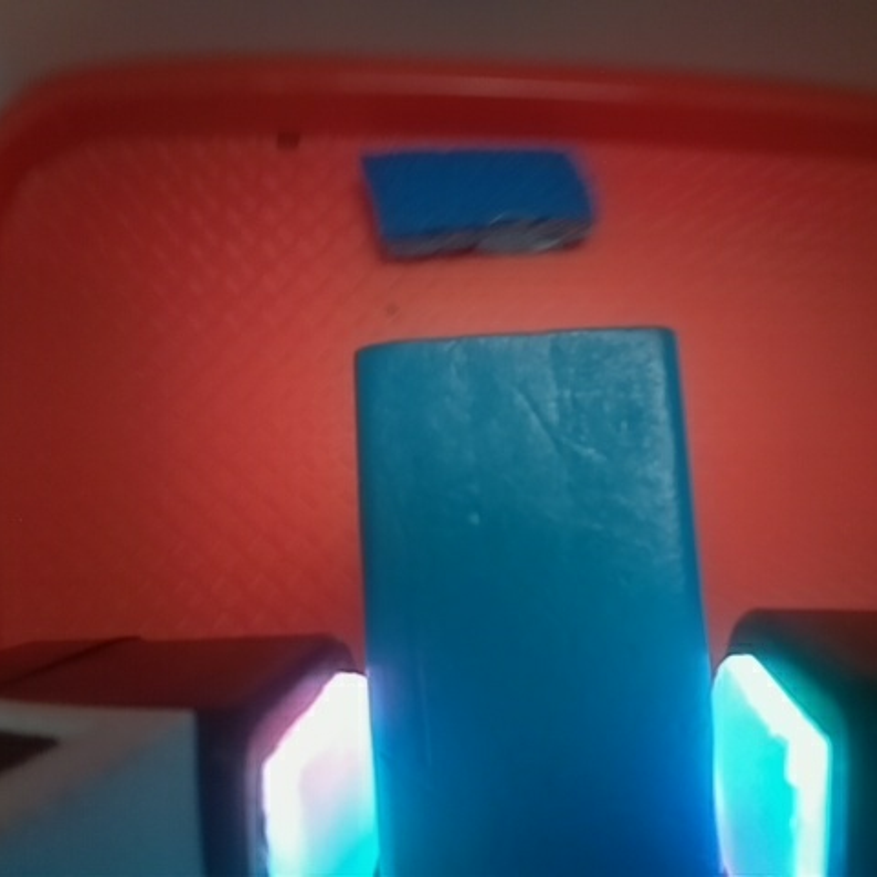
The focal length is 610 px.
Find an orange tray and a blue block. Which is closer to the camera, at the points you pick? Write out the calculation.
Orange tray: pixel (850, 256), depth ≈ 21.8 cm
Blue block: pixel (461, 200), depth ≈ 18.2 cm
Comparison: 18.2 < 21.8
Closer to the camera: blue block
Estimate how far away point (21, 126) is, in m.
0.166
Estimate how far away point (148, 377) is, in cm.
18.1
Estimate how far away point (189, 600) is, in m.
0.179
